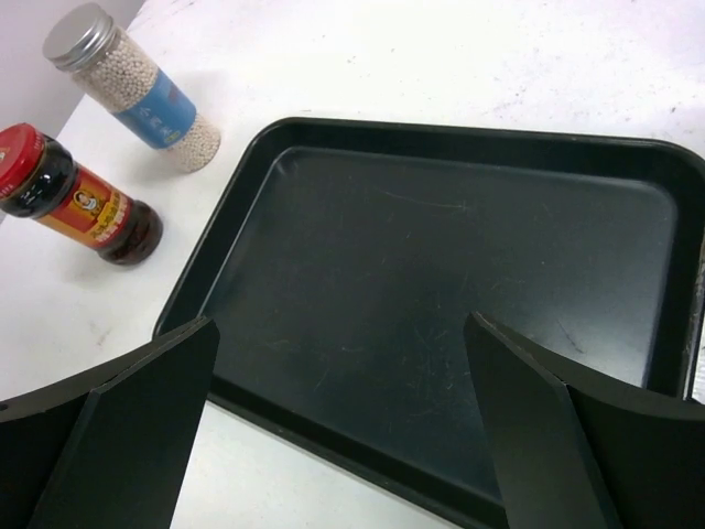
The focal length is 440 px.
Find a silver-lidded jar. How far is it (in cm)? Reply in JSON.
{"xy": [86, 44], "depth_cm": 31.6}
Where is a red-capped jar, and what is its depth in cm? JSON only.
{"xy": [47, 187], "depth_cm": 32.0}
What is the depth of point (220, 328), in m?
0.34
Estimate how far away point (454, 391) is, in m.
0.26
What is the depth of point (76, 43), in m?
0.31
